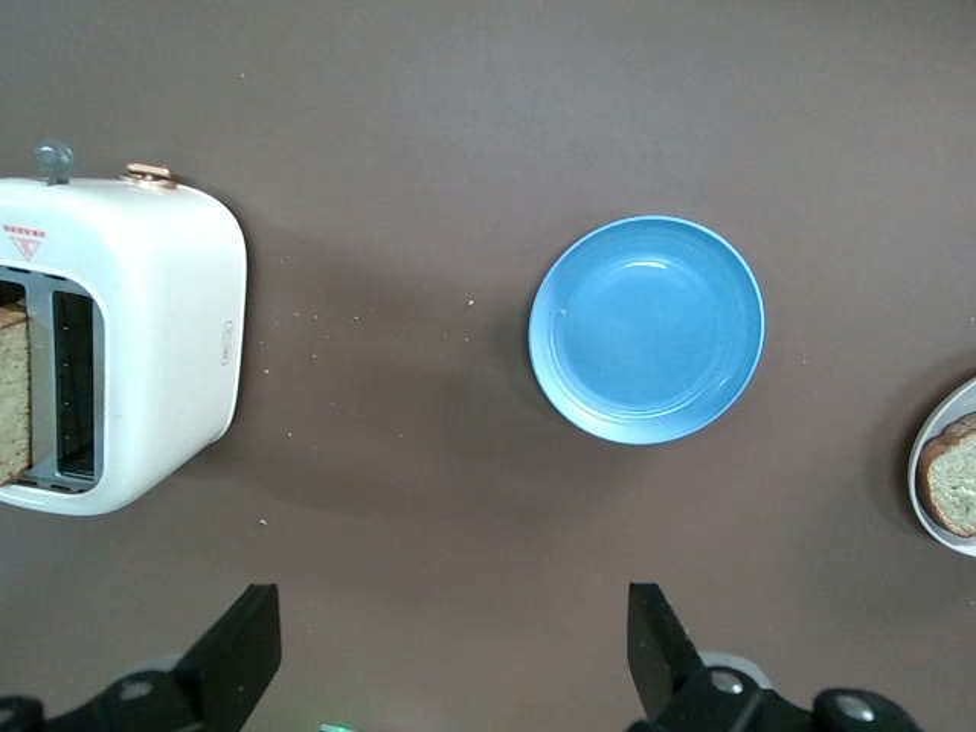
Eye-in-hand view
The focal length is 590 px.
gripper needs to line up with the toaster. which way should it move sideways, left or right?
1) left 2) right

1

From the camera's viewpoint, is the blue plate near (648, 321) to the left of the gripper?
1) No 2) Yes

1

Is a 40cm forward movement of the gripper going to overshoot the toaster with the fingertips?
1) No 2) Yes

2

